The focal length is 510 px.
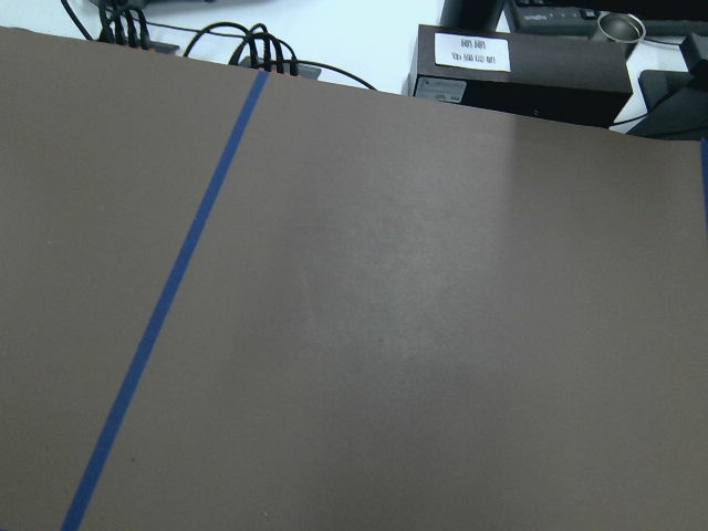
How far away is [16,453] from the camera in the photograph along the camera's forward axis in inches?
12.57

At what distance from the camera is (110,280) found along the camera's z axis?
36.4cm

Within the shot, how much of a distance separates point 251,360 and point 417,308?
4.84 inches

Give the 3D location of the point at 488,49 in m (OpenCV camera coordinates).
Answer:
(0.124, -0.199, 0.473)

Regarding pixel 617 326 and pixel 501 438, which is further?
pixel 617 326

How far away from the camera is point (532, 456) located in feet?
1.109

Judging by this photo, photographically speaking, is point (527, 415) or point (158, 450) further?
point (527, 415)

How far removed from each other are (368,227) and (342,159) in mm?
63

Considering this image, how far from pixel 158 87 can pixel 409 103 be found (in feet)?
0.698

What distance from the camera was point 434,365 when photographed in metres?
0.356

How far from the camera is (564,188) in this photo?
416 millimetres

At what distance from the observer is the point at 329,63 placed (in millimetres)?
602

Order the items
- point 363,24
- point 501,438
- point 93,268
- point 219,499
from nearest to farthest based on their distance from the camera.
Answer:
point 219,499, point 501,438, point 93,268, point 363,24

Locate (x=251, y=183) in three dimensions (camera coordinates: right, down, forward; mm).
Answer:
(-81, -63, 401)

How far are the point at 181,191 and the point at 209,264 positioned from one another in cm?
6.6

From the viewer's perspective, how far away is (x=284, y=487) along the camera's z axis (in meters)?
0.322

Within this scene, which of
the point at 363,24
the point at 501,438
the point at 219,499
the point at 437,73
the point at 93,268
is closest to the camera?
the point at 219,499

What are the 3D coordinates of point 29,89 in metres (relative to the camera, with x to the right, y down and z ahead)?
(-0.269, -0.145, 0.421)

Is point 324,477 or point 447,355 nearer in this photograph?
point 324,477

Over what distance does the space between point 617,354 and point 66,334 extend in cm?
38.7

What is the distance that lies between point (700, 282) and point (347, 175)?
0.286m

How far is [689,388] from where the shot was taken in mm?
361

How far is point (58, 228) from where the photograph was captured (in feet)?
1.236
